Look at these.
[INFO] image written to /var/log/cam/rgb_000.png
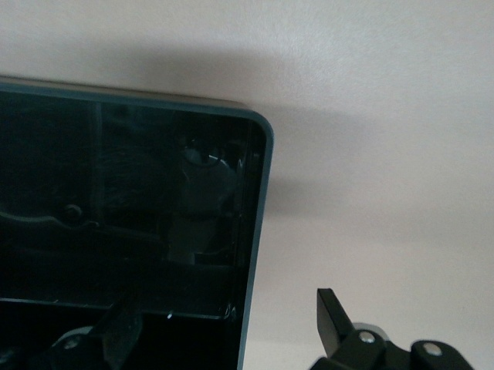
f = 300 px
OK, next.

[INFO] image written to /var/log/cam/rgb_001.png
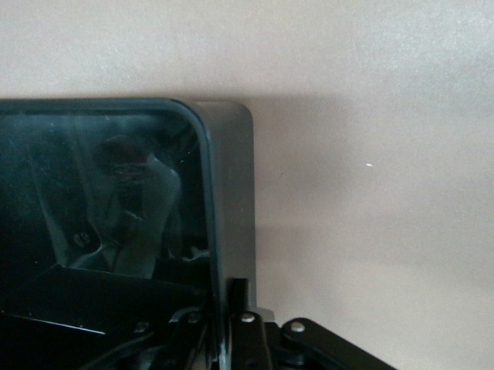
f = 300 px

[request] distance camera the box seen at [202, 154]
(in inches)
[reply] 4.2 in.
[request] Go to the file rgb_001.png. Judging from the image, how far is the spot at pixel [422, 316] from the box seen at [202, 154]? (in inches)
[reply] 8.3 in.
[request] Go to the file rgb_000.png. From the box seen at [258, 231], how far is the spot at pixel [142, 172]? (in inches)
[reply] 4.9 in.
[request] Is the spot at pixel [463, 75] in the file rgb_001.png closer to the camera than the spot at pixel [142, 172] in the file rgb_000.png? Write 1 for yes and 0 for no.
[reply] 1
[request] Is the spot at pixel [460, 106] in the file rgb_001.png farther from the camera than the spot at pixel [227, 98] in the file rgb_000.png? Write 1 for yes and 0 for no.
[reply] 0
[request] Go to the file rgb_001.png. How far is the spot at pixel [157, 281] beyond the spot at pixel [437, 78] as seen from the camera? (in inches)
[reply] 3.5 in.
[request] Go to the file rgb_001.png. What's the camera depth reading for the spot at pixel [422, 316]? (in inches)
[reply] 8.6 in.
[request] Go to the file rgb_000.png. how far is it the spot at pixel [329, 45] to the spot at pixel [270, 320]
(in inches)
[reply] 10.8 in.
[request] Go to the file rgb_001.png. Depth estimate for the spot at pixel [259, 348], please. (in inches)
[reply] 3.6 in.
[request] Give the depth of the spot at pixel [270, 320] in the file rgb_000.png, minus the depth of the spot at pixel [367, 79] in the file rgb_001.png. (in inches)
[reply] 5.9 in.
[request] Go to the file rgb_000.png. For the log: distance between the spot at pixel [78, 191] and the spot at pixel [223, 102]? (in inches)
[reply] 6.1 in.
